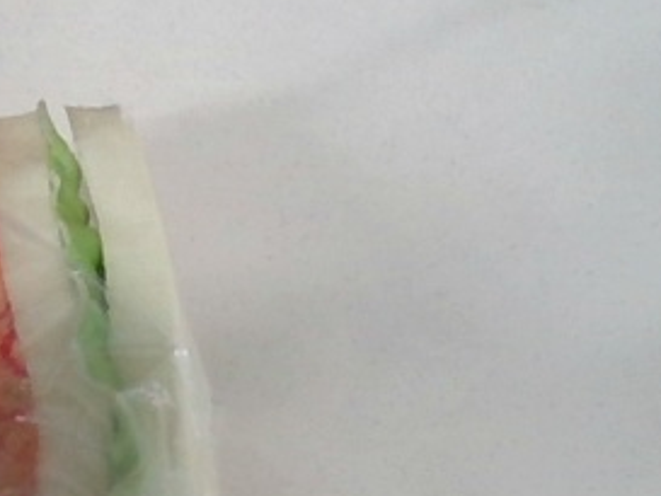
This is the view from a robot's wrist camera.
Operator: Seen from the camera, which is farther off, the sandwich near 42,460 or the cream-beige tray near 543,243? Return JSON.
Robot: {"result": "cream-beige tray"}
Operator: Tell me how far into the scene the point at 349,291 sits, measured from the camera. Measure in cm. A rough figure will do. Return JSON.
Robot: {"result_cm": 25}
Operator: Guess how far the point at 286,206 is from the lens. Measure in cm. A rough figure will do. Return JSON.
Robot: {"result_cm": 25}
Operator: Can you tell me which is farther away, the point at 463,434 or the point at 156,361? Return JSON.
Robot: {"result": "point at 463,434"}
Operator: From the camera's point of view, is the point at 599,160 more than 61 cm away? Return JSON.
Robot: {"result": false}
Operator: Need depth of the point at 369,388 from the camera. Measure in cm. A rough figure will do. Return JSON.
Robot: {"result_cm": 26}
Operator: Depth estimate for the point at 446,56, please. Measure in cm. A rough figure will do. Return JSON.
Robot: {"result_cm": 25}
